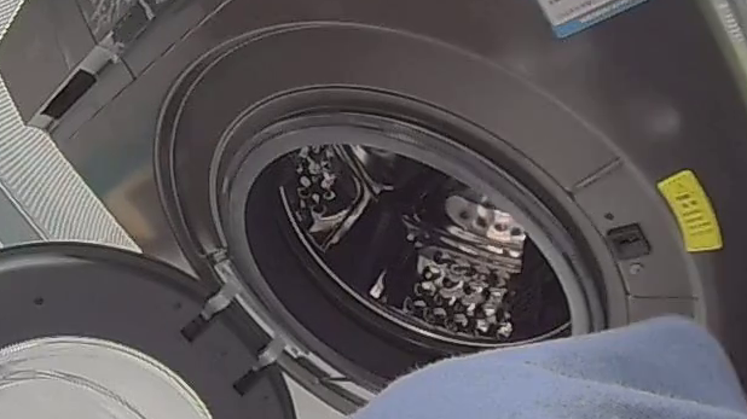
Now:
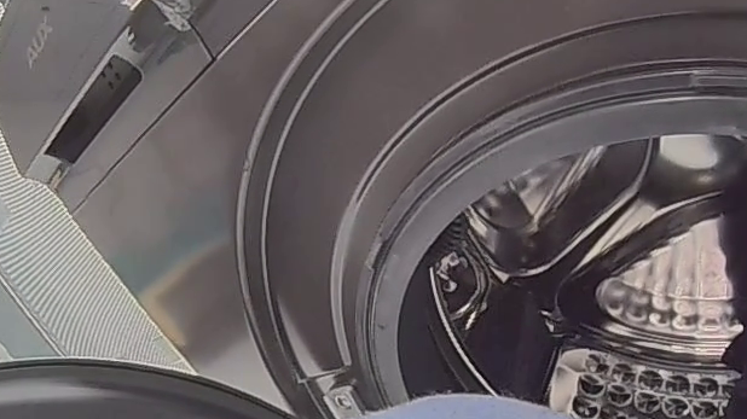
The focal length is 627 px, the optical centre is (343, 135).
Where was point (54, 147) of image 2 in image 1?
[47, 111]
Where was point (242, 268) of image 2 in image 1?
[161, 187]
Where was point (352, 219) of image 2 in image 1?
[218, 165]
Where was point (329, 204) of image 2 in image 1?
[205, 156]
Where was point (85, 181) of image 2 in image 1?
[65, 131]
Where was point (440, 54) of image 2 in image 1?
[248, 89]
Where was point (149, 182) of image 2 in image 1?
[106, 135]
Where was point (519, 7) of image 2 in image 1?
[280, 73]
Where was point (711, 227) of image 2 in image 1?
hidden
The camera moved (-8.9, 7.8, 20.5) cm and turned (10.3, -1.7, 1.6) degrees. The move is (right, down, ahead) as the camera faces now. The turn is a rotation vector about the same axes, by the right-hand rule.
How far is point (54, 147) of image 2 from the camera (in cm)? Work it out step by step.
Same point in image 1: (47, 111)
Lens distortion: too large to triangulate
Depth by eye ≈ 36.2 cm
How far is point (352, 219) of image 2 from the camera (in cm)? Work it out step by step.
Same point in image 1: (218, 165)
Lens distortion: small
With the camera's turn undone = (218, 165) rotated by (-10.3, 1.7, -1.6) degrees = (237, 283)
Shift in x = 237 - 352 = -115 px
Pixels from centre = 237 - 343 = -106 px
Depth = (focal length * move right - pixels from centre * move ahead) / shift = (627 * (-8.9) - (-106) * 20.5) / (-115) = (-5580.3 - (-2173)) / (-115) = -3407.3 / (-115) = 29.6 cm
